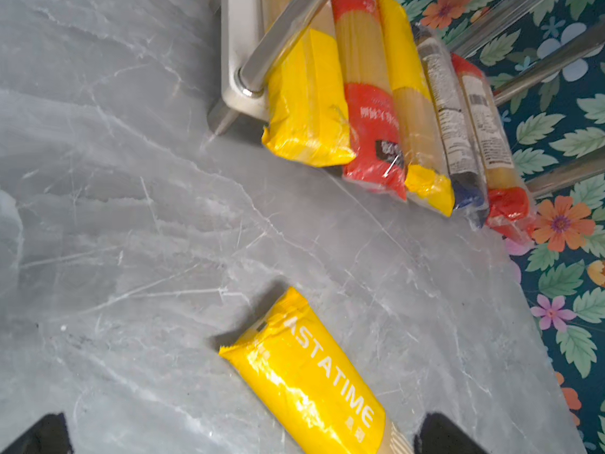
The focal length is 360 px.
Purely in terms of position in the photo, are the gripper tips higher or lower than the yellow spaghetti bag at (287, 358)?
Lower
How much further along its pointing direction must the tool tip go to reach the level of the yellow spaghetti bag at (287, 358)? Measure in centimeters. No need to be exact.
16
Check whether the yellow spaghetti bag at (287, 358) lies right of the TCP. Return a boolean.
True
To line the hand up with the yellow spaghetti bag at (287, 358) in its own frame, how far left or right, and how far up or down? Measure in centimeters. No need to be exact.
3 right, 13 down
